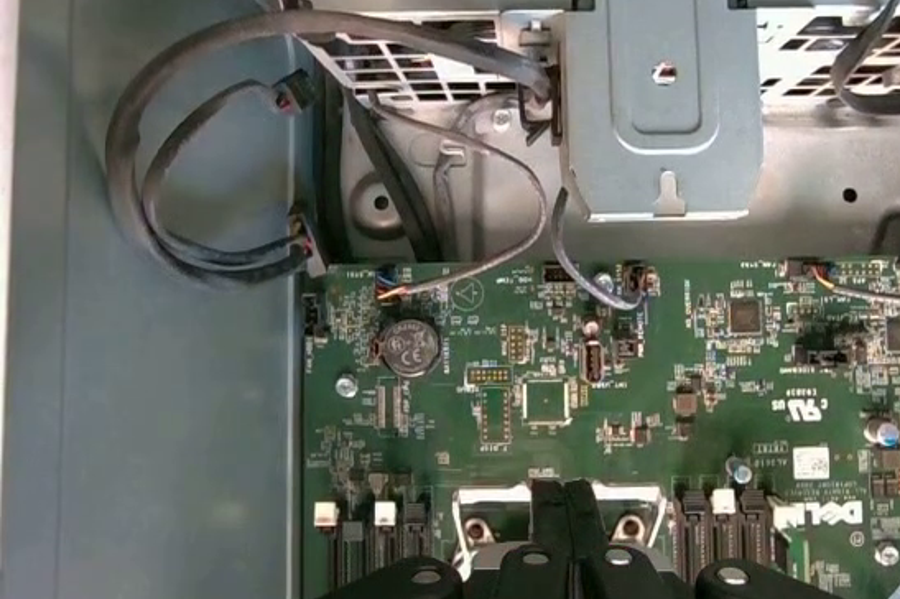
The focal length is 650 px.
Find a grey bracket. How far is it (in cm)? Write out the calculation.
Position in the image: (663, 132)
Opposite edges: (563, 56), (755, 53)
Apparent size = √((755 - 563)² + (56 - 53)²) = 192 px
Actual size ≈ 4.8 cm
Distance from the camera = focal length × actual size / apparent size = 650 × 4.8 / 192 = 16.2 cm
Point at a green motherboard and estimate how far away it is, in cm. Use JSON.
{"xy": [784, 400], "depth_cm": 23.8}
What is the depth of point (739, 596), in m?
0.095
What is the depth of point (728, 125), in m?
0.161
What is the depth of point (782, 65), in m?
0.212
